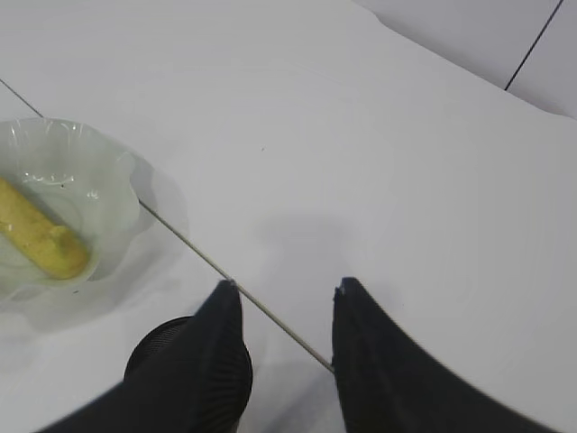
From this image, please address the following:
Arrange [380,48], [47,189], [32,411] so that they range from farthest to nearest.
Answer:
[380,48], [47,189], [32,411]

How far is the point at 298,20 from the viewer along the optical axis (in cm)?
79.1

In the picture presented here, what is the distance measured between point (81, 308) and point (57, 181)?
15.0 centimetres

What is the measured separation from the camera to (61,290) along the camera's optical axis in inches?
16.02

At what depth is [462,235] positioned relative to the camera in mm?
519

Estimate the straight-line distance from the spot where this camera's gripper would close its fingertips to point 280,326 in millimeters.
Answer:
310

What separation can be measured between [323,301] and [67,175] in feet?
0.986

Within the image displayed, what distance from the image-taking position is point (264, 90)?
0.646 metres

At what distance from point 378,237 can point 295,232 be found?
9.5cm

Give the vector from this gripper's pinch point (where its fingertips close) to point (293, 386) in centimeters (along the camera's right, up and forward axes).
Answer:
(0.4, -13.7, 26.5)

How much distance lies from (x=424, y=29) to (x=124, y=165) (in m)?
0.614

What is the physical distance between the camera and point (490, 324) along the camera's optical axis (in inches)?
17.71

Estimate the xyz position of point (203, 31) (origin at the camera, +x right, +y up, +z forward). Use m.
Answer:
(-0.141, 0.272, 0.722)

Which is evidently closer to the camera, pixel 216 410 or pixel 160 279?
pixel 216 410

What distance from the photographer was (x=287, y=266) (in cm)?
45.7

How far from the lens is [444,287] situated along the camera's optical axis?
46.9 cm

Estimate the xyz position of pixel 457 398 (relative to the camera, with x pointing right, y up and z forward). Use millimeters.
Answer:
(25, -30, 67)

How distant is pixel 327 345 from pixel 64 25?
1.985 feet

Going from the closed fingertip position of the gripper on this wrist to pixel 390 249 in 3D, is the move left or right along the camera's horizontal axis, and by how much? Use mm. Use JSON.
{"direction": "right", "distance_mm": 112}

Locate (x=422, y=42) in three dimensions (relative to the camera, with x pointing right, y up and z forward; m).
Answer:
(0.246, 0.290, 0.830)

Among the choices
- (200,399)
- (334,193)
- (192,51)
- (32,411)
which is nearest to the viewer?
(200,399)

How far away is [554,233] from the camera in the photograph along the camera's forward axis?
0.543m

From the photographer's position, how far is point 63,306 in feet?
1.308

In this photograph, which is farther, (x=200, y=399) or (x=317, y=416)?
(x=317, y=416)

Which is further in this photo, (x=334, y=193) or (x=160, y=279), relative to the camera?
(x=334, y=193)

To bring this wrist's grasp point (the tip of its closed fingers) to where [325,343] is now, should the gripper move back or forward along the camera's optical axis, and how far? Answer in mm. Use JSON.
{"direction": "forward", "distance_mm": 292}

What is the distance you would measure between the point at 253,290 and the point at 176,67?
1.237 ft
